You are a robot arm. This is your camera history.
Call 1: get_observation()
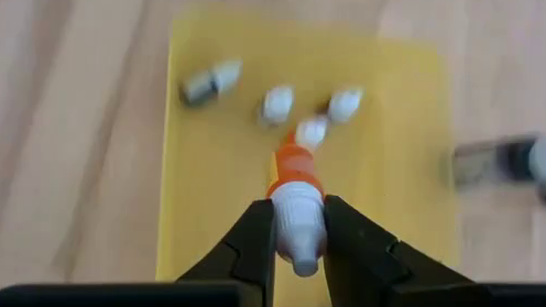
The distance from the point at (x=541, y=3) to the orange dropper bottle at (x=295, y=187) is forty-four centimetres.
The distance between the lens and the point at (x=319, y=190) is ten centimetres.
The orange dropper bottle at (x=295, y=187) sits ten centimetres from the camera.
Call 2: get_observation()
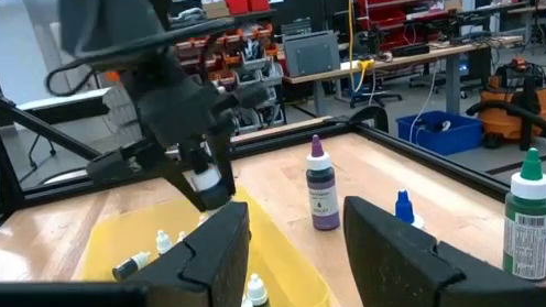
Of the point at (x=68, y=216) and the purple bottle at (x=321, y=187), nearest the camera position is the purple bottle at (x=321, y=187).
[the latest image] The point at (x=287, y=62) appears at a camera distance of two hundred thirty-four centimetres.
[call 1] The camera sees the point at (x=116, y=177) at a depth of twenty-three centimetres.
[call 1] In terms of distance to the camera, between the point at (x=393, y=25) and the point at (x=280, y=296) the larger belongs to the point at (x=393, y=25).
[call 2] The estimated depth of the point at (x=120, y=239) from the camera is forty-two centimetres.
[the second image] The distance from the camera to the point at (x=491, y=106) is two hundred fifty-six centimetres.
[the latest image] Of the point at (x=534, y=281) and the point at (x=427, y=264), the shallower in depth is the point at (x=427, y=264).
